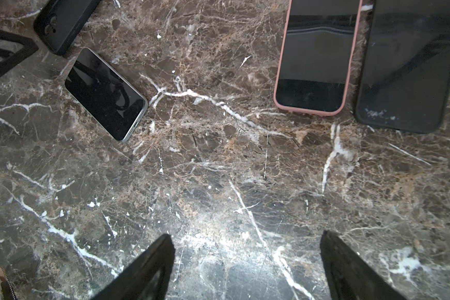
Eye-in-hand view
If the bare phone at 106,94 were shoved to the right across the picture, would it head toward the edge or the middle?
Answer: the middle
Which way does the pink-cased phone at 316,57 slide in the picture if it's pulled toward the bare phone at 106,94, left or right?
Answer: left
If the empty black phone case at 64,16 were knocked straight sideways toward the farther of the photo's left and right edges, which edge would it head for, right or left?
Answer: right
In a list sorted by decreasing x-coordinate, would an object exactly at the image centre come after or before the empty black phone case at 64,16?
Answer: before
